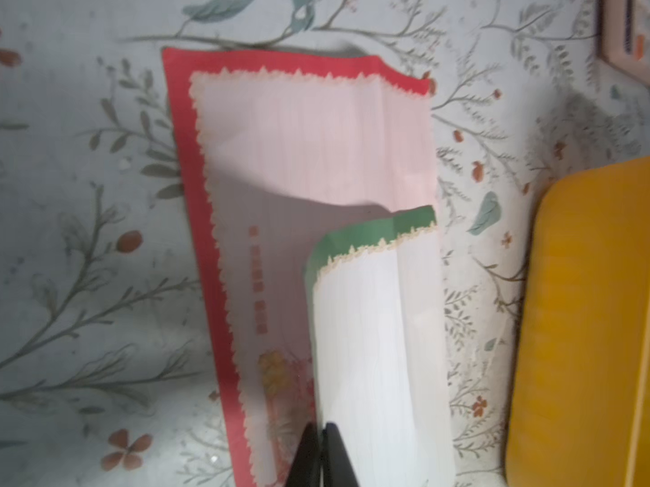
Question: Figure out whether the yellow storage box seen at column 622, row 340 lies left or right of the hand.
Answer: right

Question: Teleop check — nudging the hand 0.04 m forward, would it still be short of the yellow storage box seen at column 622, row 340?
Answer: yes

